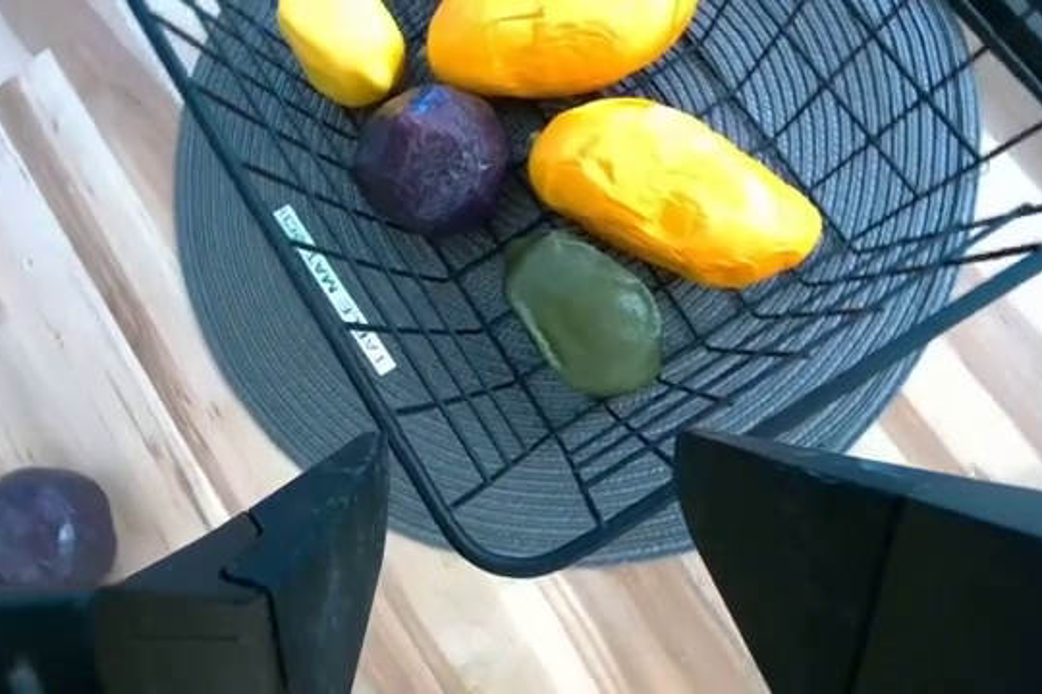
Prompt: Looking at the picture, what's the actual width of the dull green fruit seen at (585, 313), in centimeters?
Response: 4.7 cm.

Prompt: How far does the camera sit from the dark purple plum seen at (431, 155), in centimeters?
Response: 24.8 cm.

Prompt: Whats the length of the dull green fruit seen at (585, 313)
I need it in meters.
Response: 0.076 m.

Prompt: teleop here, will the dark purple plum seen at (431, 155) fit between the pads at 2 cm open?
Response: No.

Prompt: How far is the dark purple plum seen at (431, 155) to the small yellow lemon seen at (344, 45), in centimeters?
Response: 7.1 cm.

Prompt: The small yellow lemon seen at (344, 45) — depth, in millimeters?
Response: 270 mm.

